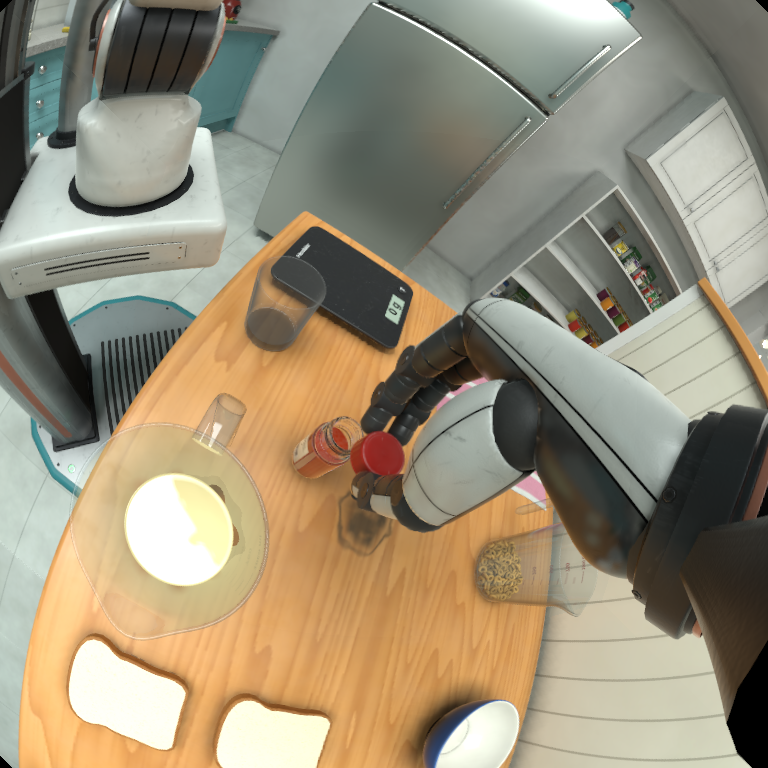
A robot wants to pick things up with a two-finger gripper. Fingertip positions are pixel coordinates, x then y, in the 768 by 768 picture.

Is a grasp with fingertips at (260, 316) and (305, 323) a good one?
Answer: No

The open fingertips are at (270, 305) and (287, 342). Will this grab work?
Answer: No

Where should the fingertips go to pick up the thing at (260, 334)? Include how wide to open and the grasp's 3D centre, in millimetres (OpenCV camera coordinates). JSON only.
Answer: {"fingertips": [[238, 296], [307, 335]], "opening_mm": 89, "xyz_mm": [-121, -74, 330]}

